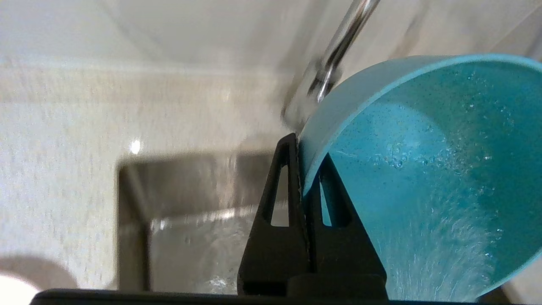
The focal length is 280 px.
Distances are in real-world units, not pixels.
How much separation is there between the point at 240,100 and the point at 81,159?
10.02 inches

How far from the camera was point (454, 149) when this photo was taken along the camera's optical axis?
15.6 cm

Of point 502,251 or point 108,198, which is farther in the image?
point 108,198

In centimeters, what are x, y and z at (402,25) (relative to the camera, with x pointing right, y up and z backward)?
(22.3, 22.3, -46.2)

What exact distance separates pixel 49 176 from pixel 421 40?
616 millimetres

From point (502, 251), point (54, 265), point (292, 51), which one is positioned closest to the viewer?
point (502, 251)

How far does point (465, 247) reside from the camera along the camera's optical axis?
0.146 m

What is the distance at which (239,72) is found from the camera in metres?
0.477

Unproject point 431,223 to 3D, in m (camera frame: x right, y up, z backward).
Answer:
(0.092, -0.038, -0.158)

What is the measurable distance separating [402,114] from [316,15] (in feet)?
1.077

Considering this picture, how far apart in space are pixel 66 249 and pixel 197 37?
315 millimetres

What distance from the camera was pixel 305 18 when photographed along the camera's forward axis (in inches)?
16.48

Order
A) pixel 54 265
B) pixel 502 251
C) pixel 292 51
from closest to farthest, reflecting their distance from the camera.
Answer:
pixel 502 251 < pixel 54 265 < pixel 292 51

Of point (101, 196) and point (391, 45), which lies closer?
point (101, 196)

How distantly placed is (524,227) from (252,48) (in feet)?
1.312

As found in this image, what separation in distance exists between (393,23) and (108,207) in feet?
1.646

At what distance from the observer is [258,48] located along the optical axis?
1.447ft

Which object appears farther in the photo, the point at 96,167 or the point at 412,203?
the point at 96,167

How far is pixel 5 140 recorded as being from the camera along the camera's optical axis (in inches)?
13.34

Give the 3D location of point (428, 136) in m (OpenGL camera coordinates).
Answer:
(0.091, 0.012, -0.159)

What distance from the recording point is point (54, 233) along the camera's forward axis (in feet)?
0.955

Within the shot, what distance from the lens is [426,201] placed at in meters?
0.163

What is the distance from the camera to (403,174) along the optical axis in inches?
6.62
